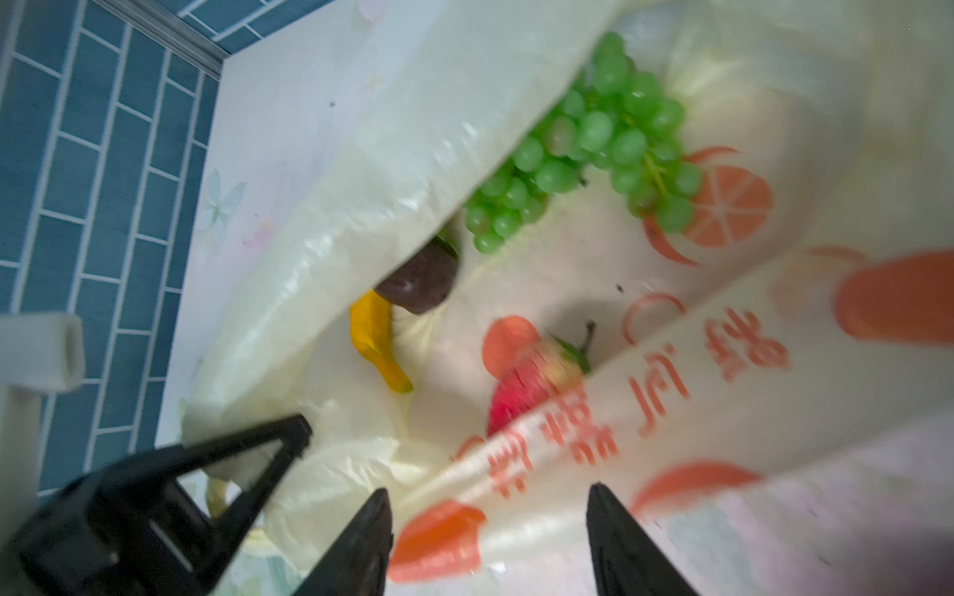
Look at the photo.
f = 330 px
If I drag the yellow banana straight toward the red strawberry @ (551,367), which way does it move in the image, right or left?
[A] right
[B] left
A
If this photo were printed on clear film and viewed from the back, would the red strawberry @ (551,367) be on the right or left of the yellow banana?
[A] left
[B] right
A
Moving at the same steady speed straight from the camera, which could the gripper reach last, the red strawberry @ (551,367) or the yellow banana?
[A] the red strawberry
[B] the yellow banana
B
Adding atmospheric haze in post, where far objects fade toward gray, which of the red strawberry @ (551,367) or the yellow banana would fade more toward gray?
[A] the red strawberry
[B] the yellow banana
B
